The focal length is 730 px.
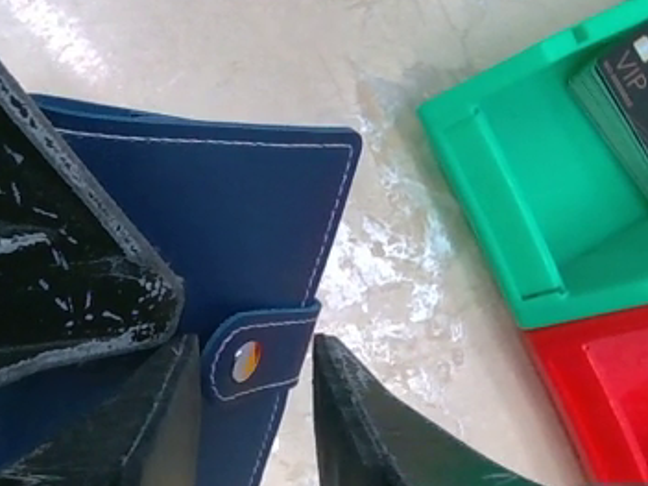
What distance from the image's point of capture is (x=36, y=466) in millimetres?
79

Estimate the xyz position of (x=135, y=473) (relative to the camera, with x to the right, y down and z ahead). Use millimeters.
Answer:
(-21, 25, 78)

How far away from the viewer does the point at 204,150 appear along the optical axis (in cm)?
13.1

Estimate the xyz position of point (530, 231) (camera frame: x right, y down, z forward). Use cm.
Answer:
(9.4, -0.5, 34.2)

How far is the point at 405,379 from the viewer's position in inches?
14.82

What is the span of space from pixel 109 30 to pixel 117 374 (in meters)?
0.24

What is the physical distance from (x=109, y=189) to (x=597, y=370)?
0.29m

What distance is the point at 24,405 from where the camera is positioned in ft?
0.41

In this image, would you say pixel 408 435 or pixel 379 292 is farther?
pixel 379 292

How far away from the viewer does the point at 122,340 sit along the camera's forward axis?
0.13 meters

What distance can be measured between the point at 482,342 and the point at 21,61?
0.878 feet

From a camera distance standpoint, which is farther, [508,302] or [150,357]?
[508,302]

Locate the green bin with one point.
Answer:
(527, 226)

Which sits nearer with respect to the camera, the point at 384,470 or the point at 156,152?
the point at 384,470

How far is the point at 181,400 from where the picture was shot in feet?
0.34

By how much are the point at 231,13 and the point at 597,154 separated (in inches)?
8.07

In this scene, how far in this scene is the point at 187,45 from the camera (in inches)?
13.62

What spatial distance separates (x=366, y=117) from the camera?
36.8 cm
